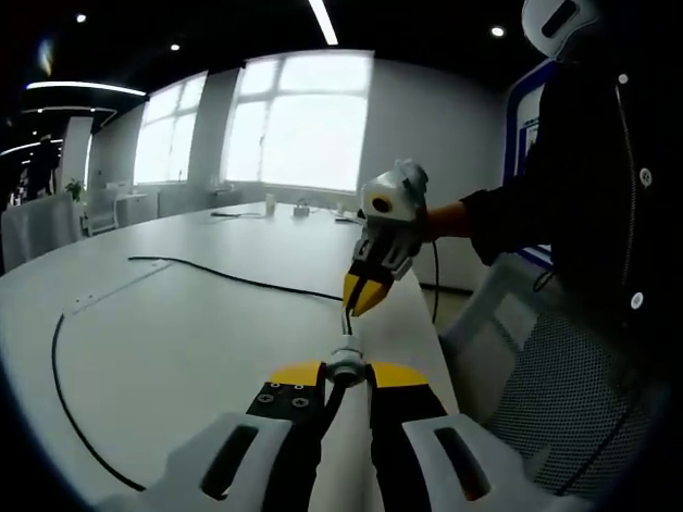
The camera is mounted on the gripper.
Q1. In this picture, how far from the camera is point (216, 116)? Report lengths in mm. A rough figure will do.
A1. Around 2377 mm.

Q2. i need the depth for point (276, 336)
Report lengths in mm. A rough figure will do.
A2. I'd say 288 mm.

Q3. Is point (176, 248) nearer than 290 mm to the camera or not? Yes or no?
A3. no

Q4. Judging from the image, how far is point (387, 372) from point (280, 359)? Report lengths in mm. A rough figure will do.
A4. I get 192 mm.

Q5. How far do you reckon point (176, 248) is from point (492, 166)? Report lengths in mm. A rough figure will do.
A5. Approximately 2752 mm.

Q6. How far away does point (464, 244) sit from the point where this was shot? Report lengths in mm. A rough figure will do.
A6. Estimated at 2335 mm.

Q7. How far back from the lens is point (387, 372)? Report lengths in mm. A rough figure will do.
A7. 95 mm.

